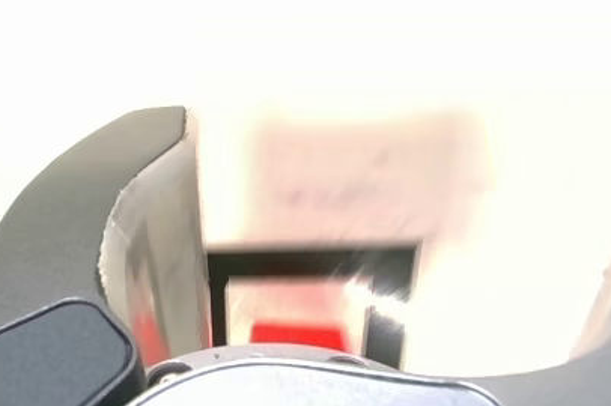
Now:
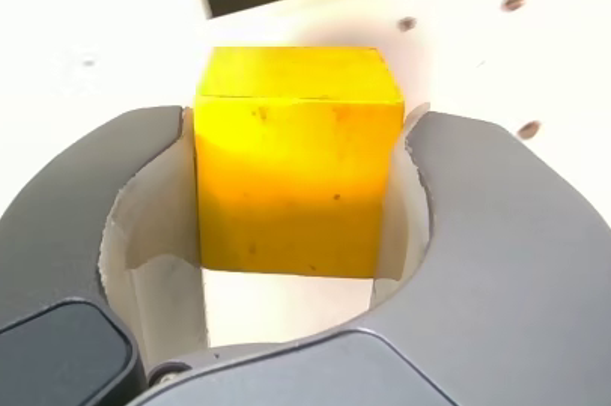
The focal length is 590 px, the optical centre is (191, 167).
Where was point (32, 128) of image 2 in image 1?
out of view
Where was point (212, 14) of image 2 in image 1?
out of view
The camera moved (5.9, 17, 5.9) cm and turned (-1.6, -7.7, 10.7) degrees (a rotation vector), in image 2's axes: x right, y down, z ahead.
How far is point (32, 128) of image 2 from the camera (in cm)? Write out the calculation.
Match in image 1: out of view, so can't triangulate
Depth ≈ 25.9 cm
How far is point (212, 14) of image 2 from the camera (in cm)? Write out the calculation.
Match in image 1: out of view, so can't triangulate
Depth ≈ 22.8 cm
